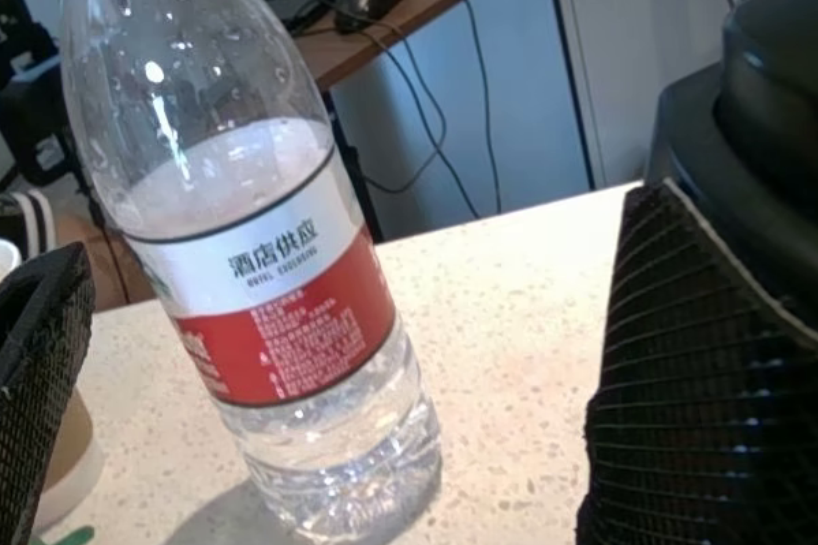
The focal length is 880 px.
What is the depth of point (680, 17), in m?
1.463
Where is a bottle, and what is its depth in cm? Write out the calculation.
Pixel: (241, 200)
Opposite edges: (115, 226), (330, 134)
Size in pixels = √((330 − 115)² + (226 − 134)²) = 234 px
Physical size ≈ 6.1 cm
Distance from the camera = focal length × physical size ÷ size in pixels = 880 × 6.1 ÷ 234 = 22.9 cm
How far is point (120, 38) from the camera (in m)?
0.205
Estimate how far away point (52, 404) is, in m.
0.111
